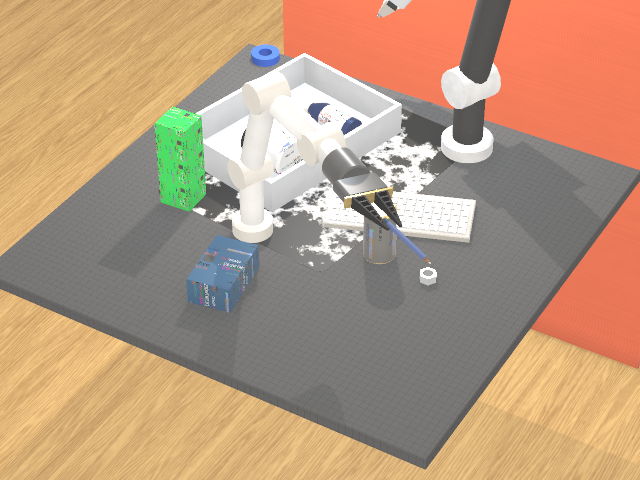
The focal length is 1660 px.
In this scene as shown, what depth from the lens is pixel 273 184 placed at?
11.228 ft

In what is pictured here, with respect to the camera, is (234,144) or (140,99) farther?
(140,99)

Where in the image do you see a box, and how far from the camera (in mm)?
[180,158], 3385 mm

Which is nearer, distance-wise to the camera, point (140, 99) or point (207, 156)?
point (207, 156)

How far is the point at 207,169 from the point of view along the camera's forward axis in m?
3.565

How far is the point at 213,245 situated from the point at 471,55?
0.669 metres

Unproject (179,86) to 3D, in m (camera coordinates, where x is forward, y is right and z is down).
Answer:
(5.127, -0.434, -0.474)

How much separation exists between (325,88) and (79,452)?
1.037 metres

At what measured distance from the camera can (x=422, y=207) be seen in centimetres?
344.6

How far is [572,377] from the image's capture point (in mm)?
4115

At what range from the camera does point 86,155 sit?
15.907ft

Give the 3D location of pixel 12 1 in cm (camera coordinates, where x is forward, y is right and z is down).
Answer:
(552.5, -102.3, -79.4)

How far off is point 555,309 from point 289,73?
948mm

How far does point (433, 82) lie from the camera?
13.024 ft

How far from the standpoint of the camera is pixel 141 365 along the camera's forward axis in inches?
163.59

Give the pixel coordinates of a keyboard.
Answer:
(414, 216)

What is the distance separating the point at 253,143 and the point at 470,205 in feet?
1.691

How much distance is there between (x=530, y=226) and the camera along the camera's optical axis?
342.3 cm

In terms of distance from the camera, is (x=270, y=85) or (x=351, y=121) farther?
(x=351, y=121)
